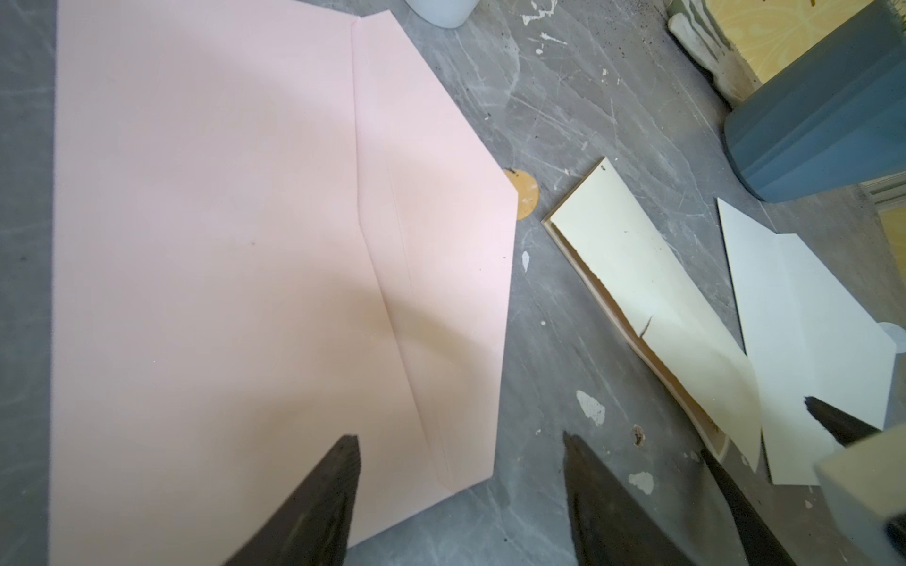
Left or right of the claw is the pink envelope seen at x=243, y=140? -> left
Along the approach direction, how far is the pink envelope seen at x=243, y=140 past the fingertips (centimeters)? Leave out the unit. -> 7.4
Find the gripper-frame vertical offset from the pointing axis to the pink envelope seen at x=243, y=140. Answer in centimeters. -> up by 7.6
